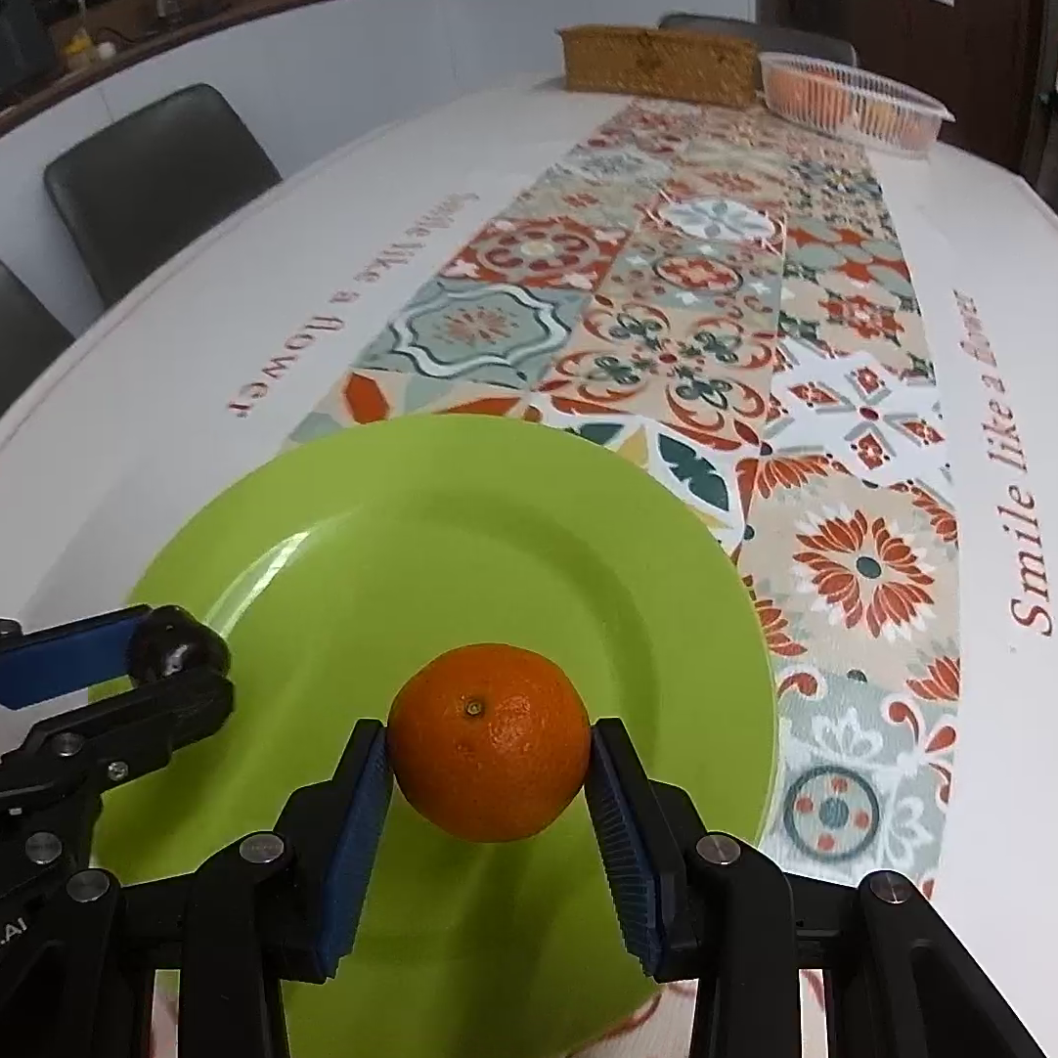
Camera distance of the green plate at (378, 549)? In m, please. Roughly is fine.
0.21 metres
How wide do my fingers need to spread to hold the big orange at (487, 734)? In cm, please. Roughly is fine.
4 centimetres
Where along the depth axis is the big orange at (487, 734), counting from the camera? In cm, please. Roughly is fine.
10 centimetres
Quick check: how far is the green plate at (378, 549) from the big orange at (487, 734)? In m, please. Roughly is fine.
0.12 metres
